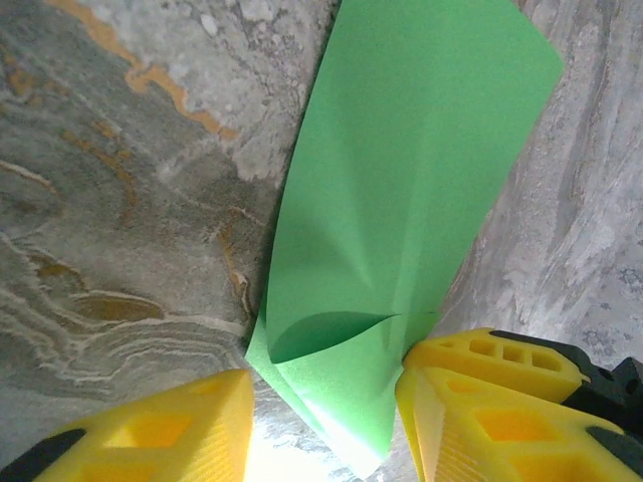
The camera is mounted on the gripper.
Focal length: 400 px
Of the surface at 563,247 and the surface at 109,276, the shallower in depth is the surface at 109,276.
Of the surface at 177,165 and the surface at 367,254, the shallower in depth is the surface at 177,165.
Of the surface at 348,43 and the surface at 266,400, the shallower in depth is the surface at 348,43.
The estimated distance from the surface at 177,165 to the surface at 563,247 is 12 inches.
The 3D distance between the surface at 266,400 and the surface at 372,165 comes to 3 inches.
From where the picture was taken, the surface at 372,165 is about 4 inches away.
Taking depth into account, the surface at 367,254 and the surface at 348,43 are 2 inches apart.
